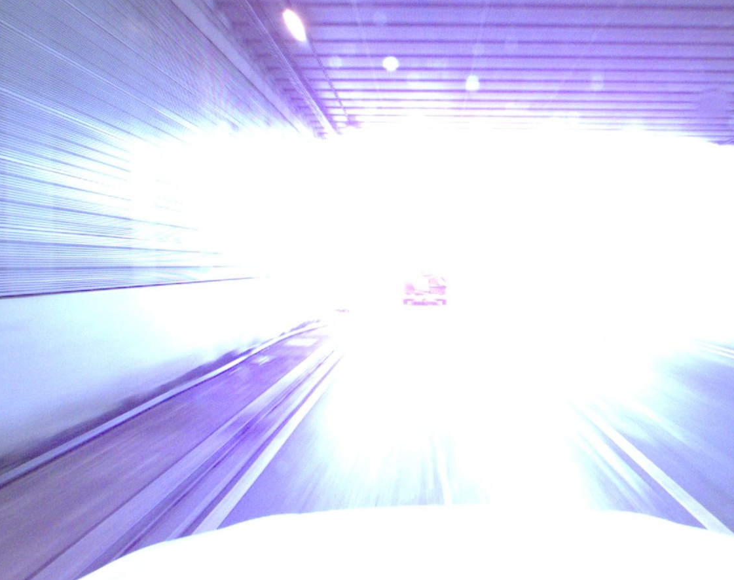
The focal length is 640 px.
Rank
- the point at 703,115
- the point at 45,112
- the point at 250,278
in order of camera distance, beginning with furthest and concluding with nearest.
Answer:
the point at 703,115, the point at 250,278, the point at 45,112

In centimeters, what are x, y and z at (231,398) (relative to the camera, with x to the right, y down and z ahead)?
(-150, 122, 754)

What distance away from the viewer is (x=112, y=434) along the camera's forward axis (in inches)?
242

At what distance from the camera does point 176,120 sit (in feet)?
27.4

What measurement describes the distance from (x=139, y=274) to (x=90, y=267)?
98 centimetres

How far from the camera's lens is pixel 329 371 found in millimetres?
9510

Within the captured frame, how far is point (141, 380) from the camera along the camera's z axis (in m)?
7.27

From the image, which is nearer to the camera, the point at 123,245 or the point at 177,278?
the point at 123,245

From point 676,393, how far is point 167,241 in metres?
6.34

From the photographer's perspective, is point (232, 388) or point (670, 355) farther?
point (670, 355)

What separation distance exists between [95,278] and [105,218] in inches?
24.2

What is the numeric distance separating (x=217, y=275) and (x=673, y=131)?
13829 mm

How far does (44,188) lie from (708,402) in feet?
22.2

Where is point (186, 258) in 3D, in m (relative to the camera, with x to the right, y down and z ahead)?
(-2.31, -0.42, 8.67)

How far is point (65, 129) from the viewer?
5.92m

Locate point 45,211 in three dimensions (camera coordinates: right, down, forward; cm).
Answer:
(-263, -66, 561)

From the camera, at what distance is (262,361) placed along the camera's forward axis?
10321 millimetres

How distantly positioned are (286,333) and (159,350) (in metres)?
6.49

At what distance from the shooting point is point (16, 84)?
17.1ft

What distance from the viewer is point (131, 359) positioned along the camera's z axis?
706 centimetres

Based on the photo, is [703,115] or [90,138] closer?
[90,138]

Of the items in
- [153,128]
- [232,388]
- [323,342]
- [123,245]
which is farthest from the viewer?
[323,342]

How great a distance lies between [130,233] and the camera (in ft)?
23.2
